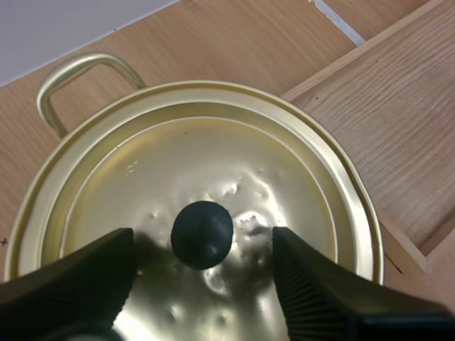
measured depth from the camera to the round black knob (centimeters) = 10
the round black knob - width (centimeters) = 2
